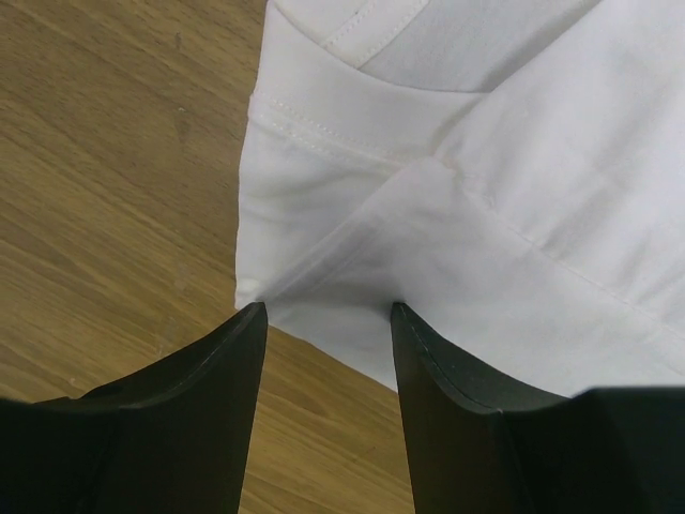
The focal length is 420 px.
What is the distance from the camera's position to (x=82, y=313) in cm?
18.7

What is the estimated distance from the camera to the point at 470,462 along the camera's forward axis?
0.190 ft

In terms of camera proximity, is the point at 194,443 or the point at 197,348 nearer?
the point at 194,443

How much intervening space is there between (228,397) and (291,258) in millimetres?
62

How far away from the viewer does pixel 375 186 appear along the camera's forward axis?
13.3cm

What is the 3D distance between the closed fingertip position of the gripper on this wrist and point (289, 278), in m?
0.02

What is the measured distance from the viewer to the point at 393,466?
0.19 meters

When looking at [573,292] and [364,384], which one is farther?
[364,384]

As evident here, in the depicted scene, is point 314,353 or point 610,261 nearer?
point 610,261

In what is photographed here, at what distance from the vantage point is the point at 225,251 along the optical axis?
6.20 inches

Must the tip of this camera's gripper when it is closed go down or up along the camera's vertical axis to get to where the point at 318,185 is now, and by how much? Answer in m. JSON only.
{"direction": "up", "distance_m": 0.044}

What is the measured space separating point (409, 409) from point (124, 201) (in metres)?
0.13

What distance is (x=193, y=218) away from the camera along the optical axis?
0.15 meters

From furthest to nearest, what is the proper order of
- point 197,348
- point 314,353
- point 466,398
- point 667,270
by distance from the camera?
point 314,353 > point 667,270 > point 197,348 > point 466,398

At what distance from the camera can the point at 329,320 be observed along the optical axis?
0.530ft

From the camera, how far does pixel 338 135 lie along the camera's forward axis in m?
0.13

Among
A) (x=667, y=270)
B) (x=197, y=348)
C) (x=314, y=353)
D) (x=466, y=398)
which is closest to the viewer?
(x=466, y=398)

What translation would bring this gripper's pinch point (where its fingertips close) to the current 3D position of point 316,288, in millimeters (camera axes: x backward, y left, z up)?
(-6, 4, 9)

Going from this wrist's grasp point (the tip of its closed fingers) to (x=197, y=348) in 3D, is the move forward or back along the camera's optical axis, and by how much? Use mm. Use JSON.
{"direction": "back", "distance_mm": 48}

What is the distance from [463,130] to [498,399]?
0.08 m

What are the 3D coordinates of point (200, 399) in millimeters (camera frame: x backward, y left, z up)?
(-82, 29, -27)

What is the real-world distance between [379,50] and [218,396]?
0.10 metres

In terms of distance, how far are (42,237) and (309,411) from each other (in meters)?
0.14

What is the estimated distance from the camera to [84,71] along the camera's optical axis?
5.39 inches

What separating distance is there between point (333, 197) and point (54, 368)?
175mm

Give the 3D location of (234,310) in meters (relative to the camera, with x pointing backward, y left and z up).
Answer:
(-0.169, 0.044, -0.019)

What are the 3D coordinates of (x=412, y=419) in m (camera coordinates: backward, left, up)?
(-0.103, -0.017, -0.039)
